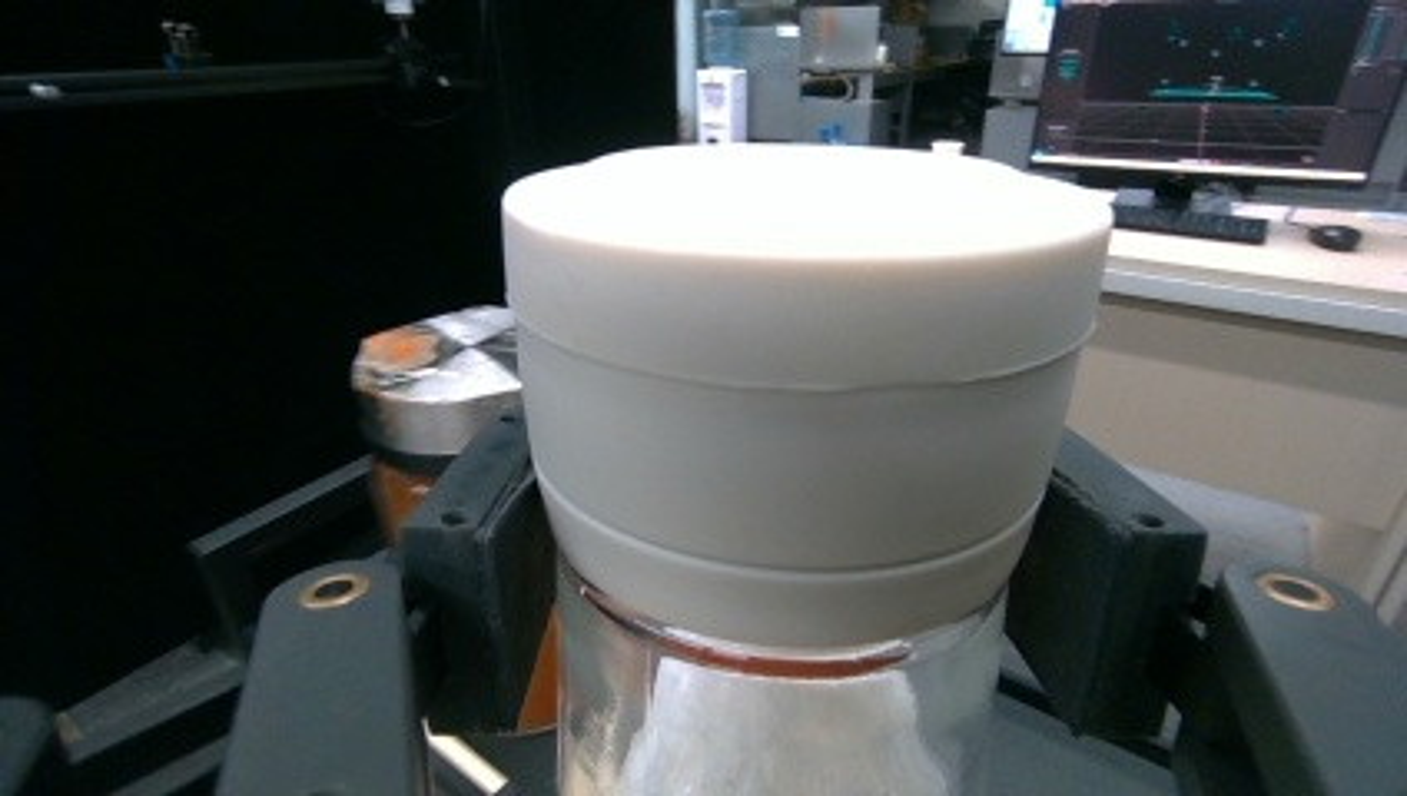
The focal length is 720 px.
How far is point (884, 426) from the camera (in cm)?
6.1
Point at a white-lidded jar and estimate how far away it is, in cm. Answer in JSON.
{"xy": [804, 310], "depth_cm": 5.6}
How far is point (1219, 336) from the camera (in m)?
1.268
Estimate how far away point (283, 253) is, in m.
1.226
